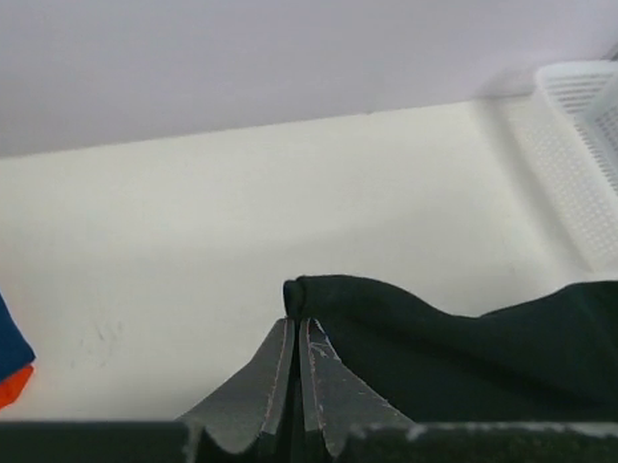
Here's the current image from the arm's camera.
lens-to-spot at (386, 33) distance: 633 mm
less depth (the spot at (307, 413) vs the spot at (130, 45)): The spot at (307, 413)
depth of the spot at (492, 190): 793 mm
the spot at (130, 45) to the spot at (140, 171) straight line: 156 mm
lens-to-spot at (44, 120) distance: 544 mm
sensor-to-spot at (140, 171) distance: 614 mm
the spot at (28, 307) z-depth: 505 mm
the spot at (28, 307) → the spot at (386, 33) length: 497 mm
